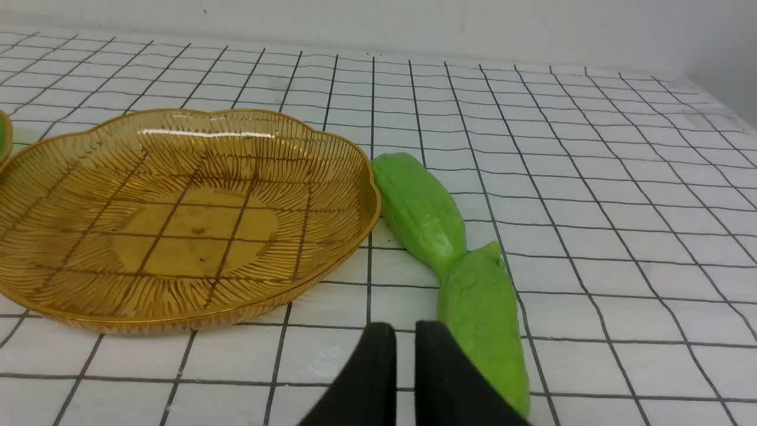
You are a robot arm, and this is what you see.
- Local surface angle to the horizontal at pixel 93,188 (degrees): 18°
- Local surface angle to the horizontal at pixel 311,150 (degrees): 50°
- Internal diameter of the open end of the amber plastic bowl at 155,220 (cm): 23 cm
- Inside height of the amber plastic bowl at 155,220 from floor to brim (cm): 4 cm
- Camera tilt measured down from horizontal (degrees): 34°
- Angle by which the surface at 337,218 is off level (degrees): 33°
